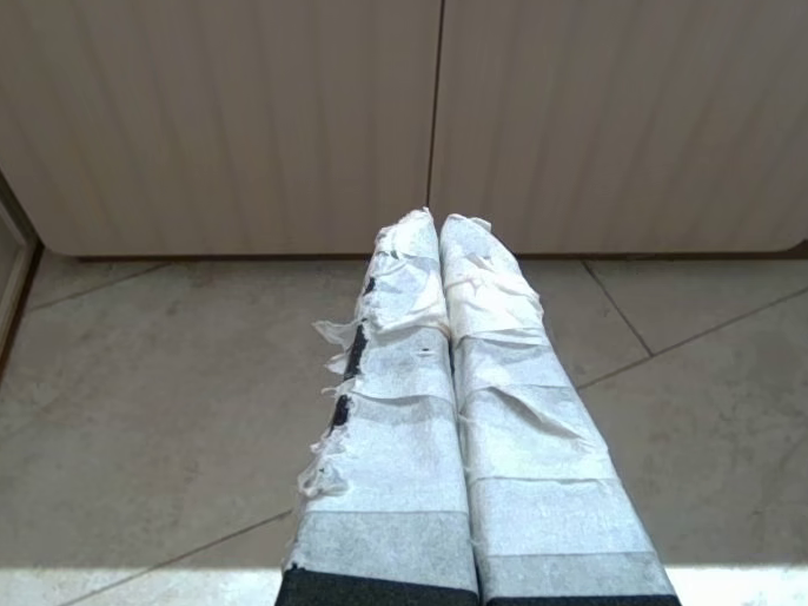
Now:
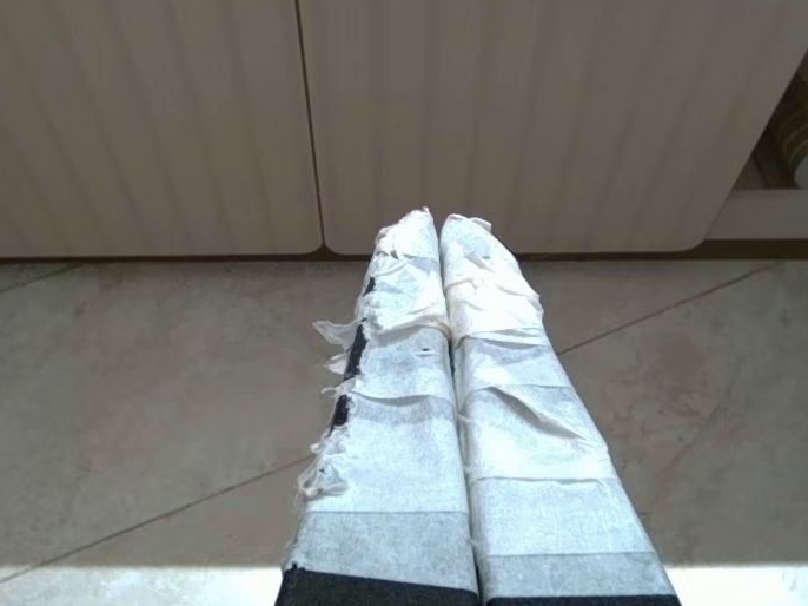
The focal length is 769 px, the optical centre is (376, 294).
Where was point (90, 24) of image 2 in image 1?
[230, 20]
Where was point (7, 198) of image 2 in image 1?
[112, 196]
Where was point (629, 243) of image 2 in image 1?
[728, 243]
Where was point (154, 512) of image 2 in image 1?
[267, 513]
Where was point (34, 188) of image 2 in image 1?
[142, 185]
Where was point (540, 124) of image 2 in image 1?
[662, 123]
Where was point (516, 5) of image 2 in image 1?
[662, 4]
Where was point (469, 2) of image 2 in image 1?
[616, 1]
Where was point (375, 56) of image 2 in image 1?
[511, 54]
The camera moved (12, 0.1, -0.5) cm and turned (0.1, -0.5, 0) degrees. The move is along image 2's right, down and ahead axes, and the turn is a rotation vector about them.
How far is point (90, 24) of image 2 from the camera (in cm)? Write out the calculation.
Match in image 1: (230, 20)
Lens distortion: small
With the camera's turn undone = (230, 20) rotated by (-0.1, 0.5, 0) degrees = (237, 22)
Disparity in x = 237 - 90 = 147 px
Pixels from centre = 237 - 376 = -139 px
Depth = (focal length × move right - pixels from centre × move ahead) / disparity = (769 × 12 - (-139) × (-0.5)) / 147 = (9228 - 69.5) / 147 = 9158.5 / 147 = 62.3 cm
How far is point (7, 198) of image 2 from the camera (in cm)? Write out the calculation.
Match in image 1: (112, 196)
Lens distortion: small
With the camera's turn undone = (112, 196) rotated by (-0.1, 0.5, 0) degrees = (120, 198)
Disparity in x = 120 - 7 = 113 px
Pixels from centre = 120 - 376 = -256 px
Depth = (focal length × move right - pixels from centre × move ahead) / disparity = (769 × 12 - (-256) × (-0.5)) / 113 = (9228 - 128) / 113 = 9100 / 113 = 80.5 cm
